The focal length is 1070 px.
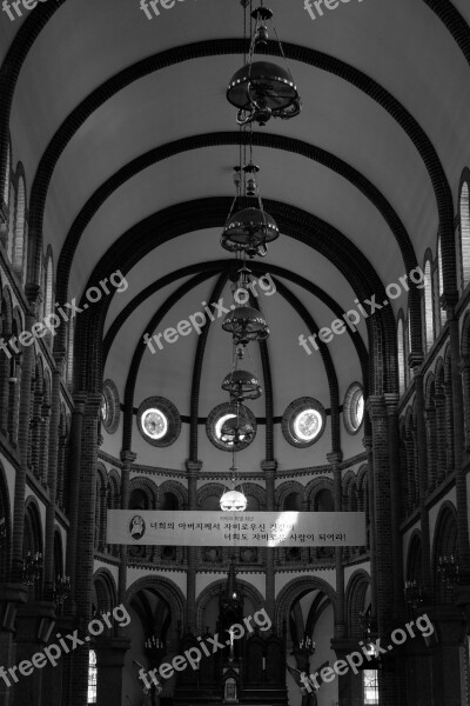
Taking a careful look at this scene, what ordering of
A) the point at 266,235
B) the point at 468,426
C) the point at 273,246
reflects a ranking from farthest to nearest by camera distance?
the point at 273,246, the point at 468,426, the point at 266,235

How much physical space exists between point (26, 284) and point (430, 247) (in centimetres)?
1212

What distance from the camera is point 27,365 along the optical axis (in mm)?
26781

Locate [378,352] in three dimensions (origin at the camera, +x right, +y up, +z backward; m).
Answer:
(5.04, 0.02, -37.50)

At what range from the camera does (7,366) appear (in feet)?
81.8

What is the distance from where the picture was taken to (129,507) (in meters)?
46.0

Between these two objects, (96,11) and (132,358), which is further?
(132,358)

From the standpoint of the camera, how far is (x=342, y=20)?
2738cm

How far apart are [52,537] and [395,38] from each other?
16732mm

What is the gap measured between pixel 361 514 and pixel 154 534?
704 cm

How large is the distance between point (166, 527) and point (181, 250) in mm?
11547

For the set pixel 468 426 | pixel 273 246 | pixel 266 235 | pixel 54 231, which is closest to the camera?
pixel 266 235

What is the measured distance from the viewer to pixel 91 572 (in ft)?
116

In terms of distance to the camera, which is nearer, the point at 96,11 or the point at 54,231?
the point at 96,11

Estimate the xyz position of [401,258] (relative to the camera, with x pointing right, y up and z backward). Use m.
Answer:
(5.39, 3.07, -34.72)

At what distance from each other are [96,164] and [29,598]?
12774 millimetres

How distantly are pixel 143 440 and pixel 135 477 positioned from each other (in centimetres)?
175

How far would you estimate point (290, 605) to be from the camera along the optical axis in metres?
45.3

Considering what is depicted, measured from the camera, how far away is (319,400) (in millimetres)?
47375

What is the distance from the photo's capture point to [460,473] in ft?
87.2

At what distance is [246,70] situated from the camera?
675 inches

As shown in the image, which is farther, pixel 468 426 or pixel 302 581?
pixel 302 581

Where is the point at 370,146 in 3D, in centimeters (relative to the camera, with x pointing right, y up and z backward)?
(404, 614, -3189)
